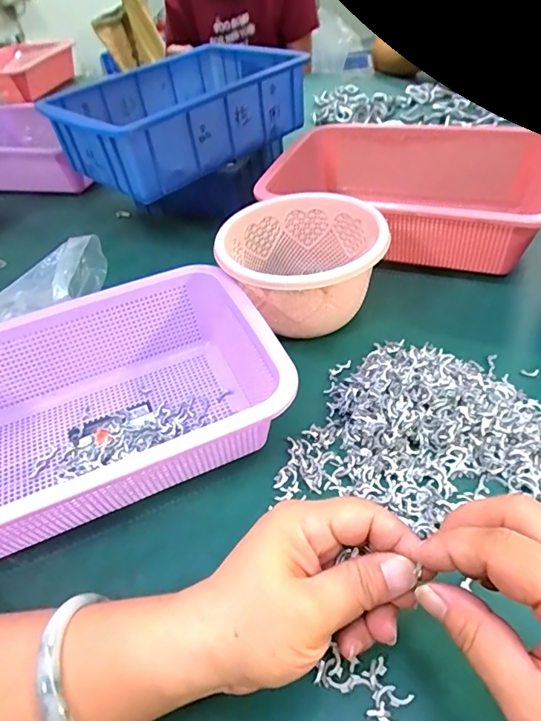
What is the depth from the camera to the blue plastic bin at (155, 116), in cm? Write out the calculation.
Edge pixels: (58, 140), (308, 60)
Physical size across the line of sight ≈ 34.8 cm
Apparent size = sqrt((308 - 58)^2 + (140 - 60)^2) = 262 px
Focal length ≈ 470 px
Distance from the camera = focal length * physical size / apparent size = 470 * 34.8 / 262 = 62.4 cm
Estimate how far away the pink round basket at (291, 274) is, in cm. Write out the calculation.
Edge pixels: (212, 249), (389, 249)
Physical size across the line of sight ≈ 16.6 cm
Apparent size = 389 - 212 = 177 px
Distance from the camera = focal length * physical size / apparent size = 470 * 16.6 / 177 = 44.1 cm
